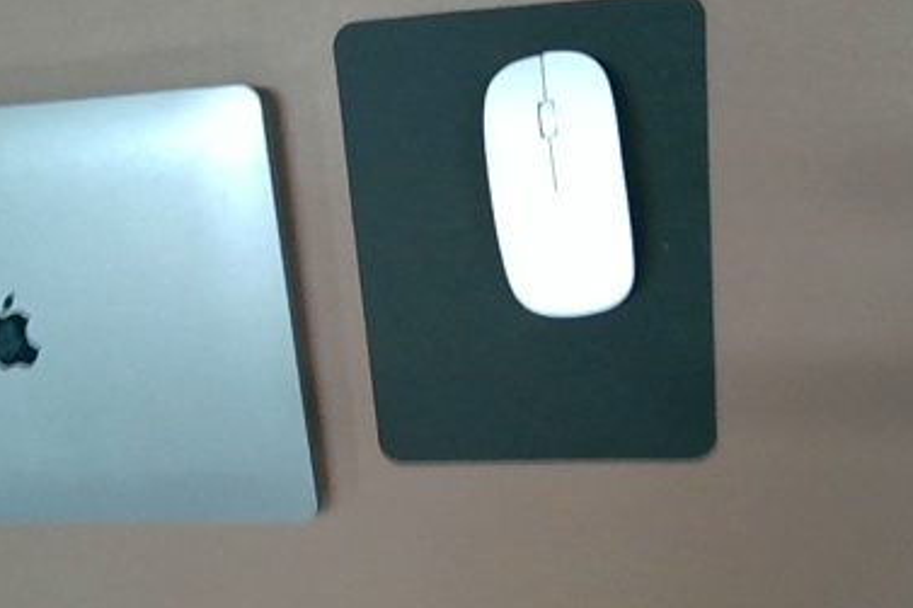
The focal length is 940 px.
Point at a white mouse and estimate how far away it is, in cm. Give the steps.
Pixel: (550, 122)
Opposite edges: (540, 57), (575, 316)
Size in pixels = sqrt((575 - 540)^2 + (316 - 57)^2) = 261 px
True size: about 11.2 cm
Depth = focal length * true size / size in pixels = 940 * 11.2 / 261 = 40.3 cm
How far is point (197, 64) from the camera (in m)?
0.429
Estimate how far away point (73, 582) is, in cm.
51.1
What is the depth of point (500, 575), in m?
0.474
